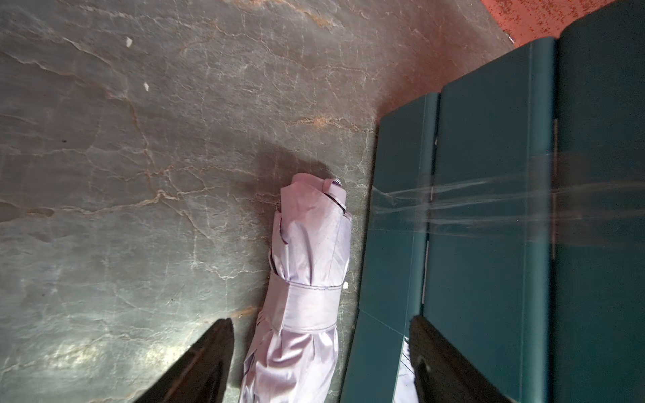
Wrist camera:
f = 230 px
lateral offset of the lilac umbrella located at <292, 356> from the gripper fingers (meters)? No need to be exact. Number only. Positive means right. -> -0.02
